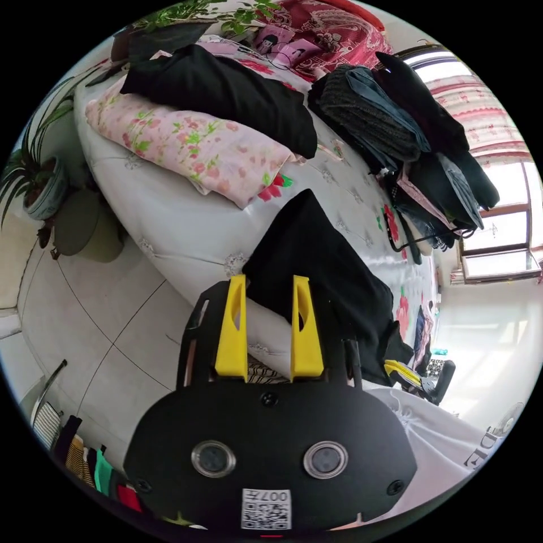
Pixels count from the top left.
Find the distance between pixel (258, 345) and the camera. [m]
0.229 m

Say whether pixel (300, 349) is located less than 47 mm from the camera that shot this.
no

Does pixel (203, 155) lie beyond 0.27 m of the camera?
no

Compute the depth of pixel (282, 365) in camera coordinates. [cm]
23.7 cm

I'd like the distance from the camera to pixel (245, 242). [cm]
20.9 cm

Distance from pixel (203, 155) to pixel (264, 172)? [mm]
81 mm

